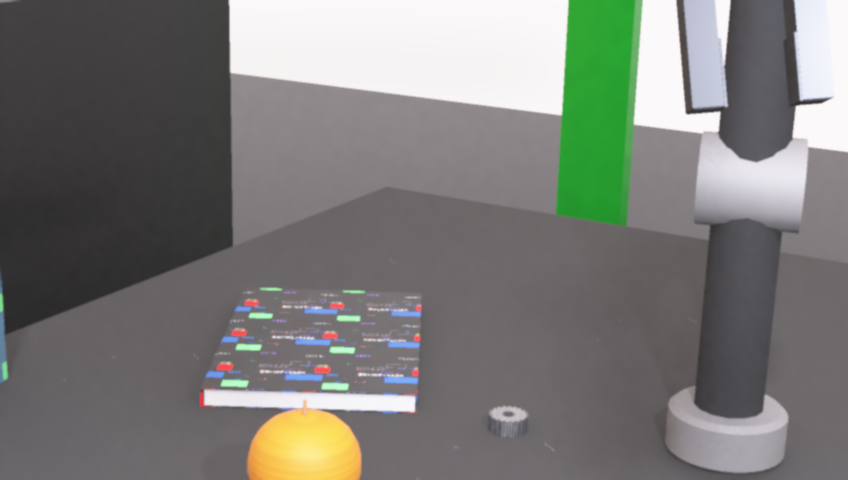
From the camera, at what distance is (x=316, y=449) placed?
0.782 metres

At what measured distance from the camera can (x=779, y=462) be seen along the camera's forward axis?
895 millimetres

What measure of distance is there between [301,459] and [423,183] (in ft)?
11.670

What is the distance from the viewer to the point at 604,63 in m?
2.094

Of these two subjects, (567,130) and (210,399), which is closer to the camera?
(210,399)

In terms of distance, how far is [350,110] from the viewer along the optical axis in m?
5.479

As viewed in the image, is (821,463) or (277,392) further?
(277,392)

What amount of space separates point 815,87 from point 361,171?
13.220ft

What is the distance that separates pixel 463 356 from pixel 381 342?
69 mm

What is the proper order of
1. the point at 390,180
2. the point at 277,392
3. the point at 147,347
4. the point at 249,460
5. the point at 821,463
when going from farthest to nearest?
1. the point at 390,180
2. the point at 147,347
3. the point at 277,392
4. the point at 821,463
5. the point at 249,460

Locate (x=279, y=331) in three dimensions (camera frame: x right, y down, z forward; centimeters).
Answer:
(-11.7, 7.4, 107.9)

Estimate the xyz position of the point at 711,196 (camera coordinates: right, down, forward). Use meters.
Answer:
(0.182, -0.028, 0.845)

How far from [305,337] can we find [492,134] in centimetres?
407.2

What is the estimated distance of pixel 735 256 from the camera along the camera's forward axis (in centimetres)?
85.8

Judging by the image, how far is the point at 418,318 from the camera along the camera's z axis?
1.117 meters

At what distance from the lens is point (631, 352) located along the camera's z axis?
1.097 meters

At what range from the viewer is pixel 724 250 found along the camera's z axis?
0.862 metres
